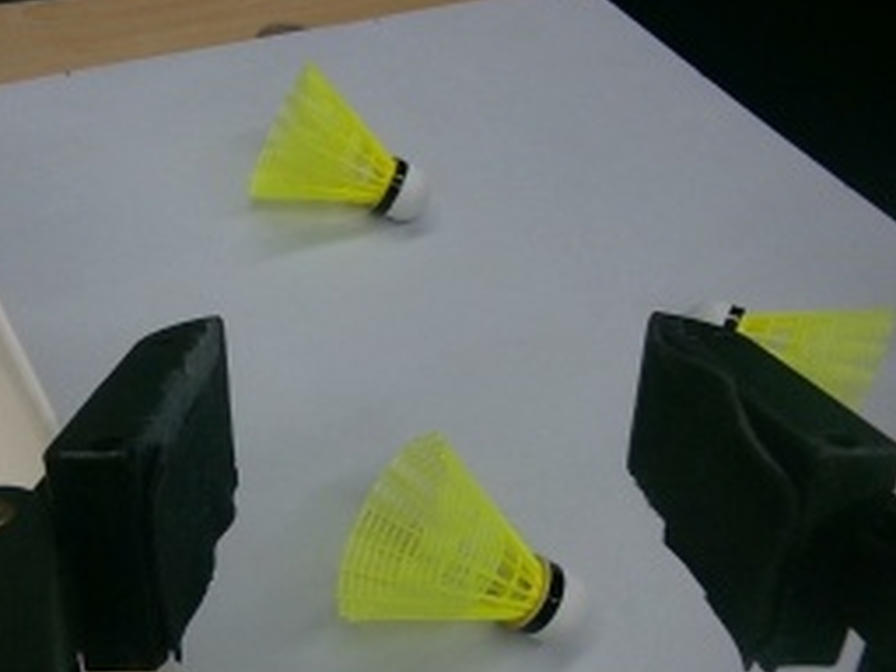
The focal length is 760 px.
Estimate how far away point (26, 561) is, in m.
0.068
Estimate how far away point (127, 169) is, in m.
0.352
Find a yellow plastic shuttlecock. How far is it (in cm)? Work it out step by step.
Pixel: (327, 162)
Edge pixels: (273, 127), (426, 203)
Size in pixels = √((426 − 273)² + (203 − 127)²) = 171 px
Physical size ≈ 8.2 cm
Depth = focal length × physical size ÷ size in pixels = 760 × 8.2 ÷ 171 = 36.4 cm
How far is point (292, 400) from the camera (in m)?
0.300
